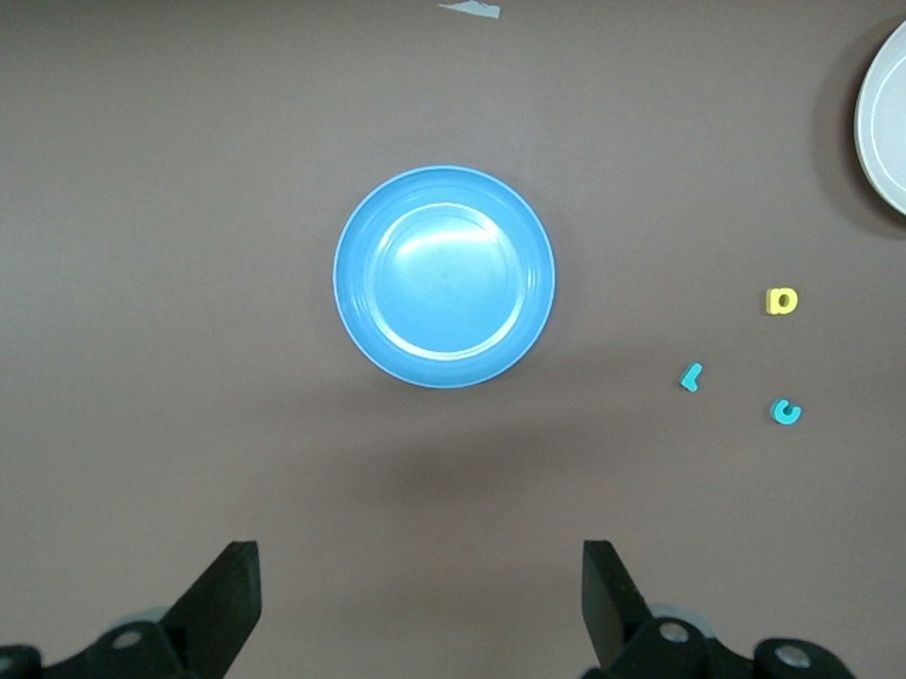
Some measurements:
Can you tell me the distance from the gripper's fingers to the blue plate at (445,260)?
That's about 366 mm.
